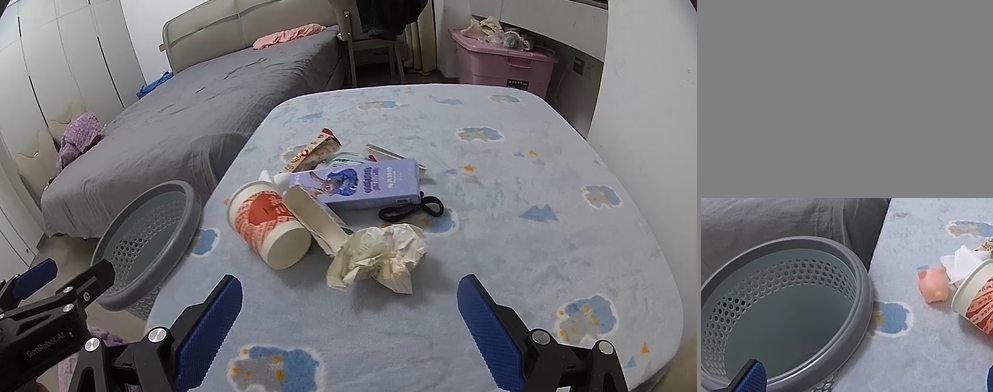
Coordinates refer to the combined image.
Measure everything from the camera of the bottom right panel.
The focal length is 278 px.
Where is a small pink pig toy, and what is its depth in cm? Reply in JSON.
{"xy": [933, 286], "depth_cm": 31.3}
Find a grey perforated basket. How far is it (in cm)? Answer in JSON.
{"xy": [778, 312], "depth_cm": 48.3}
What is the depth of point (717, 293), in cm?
38.2
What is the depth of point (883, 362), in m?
0.274
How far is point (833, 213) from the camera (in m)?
0.498
